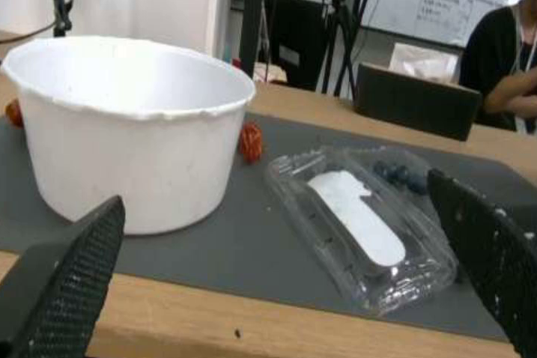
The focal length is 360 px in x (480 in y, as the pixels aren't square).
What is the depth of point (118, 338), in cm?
24.2
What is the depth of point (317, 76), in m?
2.595
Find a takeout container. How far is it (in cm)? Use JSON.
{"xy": [132, 119], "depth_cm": 25.9}
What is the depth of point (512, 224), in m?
0.087
